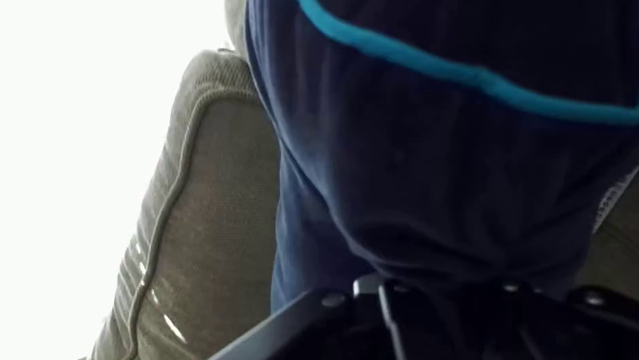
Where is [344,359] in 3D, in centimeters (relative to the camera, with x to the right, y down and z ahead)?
(0.6, 4.2, 11.6)

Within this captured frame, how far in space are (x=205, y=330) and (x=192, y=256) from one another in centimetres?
8.2

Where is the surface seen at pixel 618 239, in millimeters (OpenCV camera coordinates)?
(398, 79, 649)

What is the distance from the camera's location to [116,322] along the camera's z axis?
565mm

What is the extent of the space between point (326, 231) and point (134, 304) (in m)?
0.44

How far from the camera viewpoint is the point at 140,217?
20.48 inches

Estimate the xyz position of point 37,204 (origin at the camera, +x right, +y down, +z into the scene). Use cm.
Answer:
(-40.2, 3.6, 73.4)

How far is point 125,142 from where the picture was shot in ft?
2.44

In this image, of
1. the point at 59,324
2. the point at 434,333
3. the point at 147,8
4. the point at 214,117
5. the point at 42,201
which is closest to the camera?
the point at 434,333

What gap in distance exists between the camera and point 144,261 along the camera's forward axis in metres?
0.50

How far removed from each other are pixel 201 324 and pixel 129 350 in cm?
11.7

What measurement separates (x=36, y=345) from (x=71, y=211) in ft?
1.03

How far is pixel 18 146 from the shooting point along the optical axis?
67.0 centimetres

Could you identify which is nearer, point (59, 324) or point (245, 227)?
point (245, 227)

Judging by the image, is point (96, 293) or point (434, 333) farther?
point (96, 293)

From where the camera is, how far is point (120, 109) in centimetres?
70.8

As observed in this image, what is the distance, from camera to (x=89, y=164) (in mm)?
737

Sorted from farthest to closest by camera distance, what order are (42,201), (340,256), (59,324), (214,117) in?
(59,324) > (42,201) > (214,117) > (340,256)

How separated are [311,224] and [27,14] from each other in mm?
576

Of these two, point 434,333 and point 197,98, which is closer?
point 434,333

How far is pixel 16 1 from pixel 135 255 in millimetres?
311

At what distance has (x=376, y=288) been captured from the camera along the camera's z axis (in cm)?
13.2

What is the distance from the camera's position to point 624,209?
643mm
